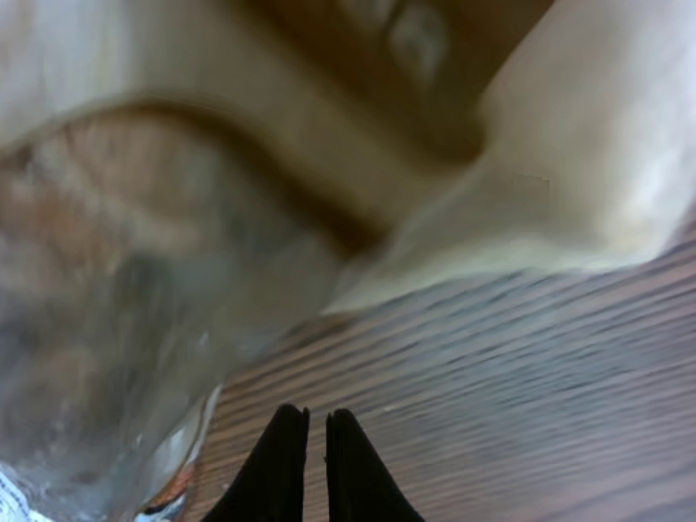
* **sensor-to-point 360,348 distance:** 11.5 centimetres
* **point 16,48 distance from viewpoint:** 8.5 centimetres
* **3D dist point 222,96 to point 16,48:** 4.0 centimetres
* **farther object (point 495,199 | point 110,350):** point 110,350
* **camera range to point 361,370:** 11.8 centimetres
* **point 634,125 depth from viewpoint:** 8.6 centimetres
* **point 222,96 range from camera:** 8.8 centimetres
